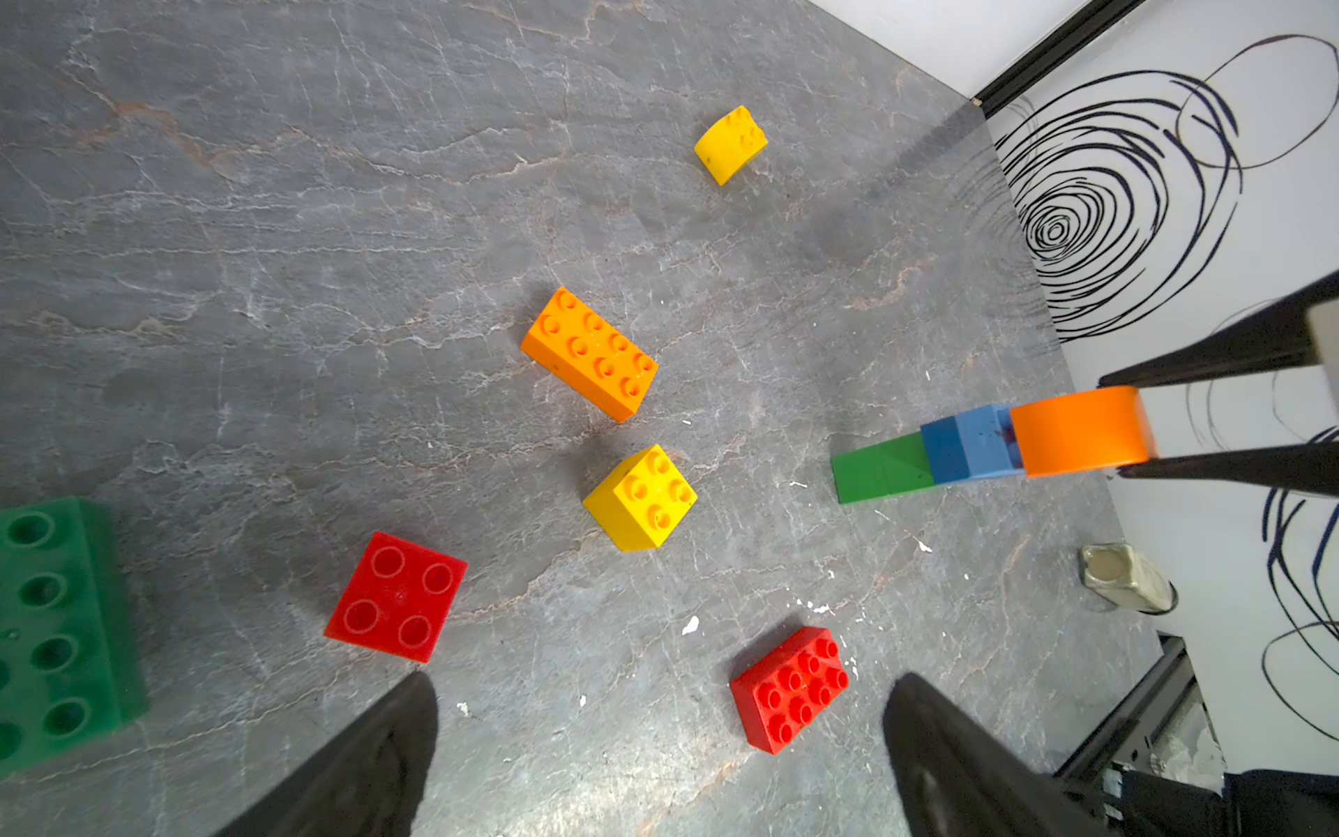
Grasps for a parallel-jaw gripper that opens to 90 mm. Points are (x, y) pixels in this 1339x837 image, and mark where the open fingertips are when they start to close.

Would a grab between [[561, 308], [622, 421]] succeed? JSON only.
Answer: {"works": false, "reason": "finger_hits_object"}

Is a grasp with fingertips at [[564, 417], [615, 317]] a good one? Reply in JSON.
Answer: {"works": true}

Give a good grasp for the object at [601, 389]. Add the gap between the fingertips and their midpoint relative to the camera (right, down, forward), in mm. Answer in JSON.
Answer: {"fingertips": [[507, 324], [654, 395]], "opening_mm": 84, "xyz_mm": [-41, -30, 244]}

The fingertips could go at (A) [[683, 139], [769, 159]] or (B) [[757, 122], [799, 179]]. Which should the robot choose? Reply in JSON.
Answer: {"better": "A", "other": "misses"}

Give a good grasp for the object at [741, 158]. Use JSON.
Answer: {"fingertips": [[706, 117], [751, 181]]}

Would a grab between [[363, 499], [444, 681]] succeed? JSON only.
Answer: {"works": true}

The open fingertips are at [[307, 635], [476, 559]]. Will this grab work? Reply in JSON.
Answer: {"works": true}

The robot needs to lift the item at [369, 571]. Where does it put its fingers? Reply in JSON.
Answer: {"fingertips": [[319, 570], [469, 616]]}

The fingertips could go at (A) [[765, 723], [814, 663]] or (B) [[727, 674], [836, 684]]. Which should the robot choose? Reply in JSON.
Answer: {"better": "B", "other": "too_narrow"}

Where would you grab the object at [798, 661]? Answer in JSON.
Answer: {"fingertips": [[754, 625], [803, 748]]}

